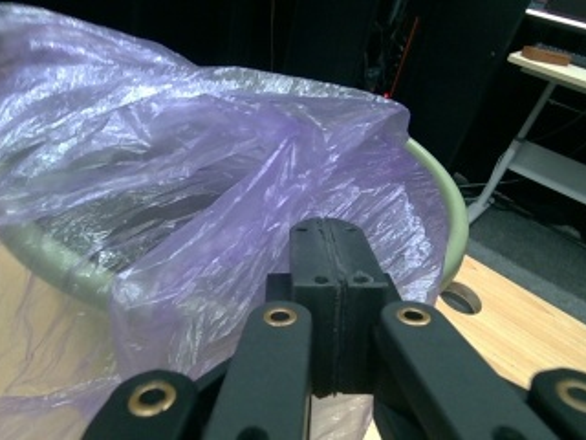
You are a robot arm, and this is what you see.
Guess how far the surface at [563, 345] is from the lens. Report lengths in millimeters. Roughly 417 millimeters.
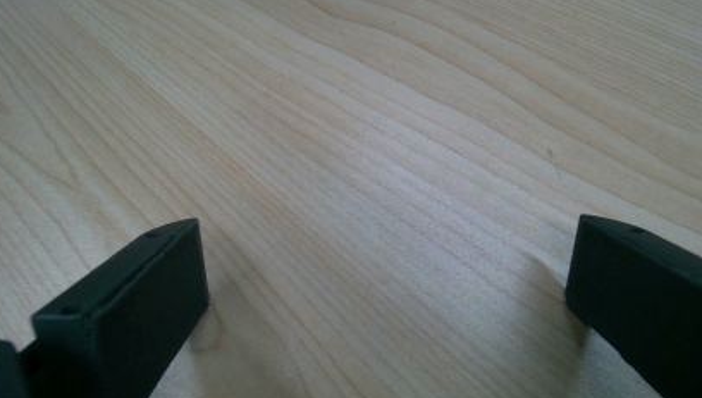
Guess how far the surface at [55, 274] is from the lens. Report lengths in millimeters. Roughly 100 millimeters.
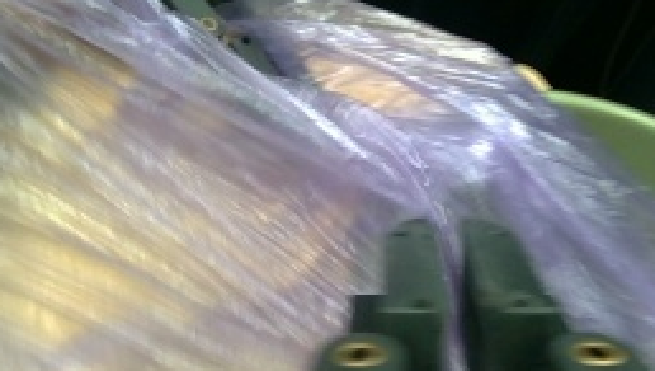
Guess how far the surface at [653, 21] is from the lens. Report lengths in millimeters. Roughly 1375 millimeters.
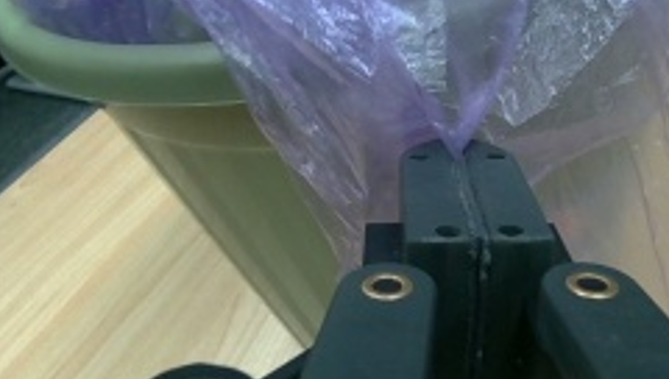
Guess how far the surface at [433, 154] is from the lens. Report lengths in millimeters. Roughly 109 millimeters.
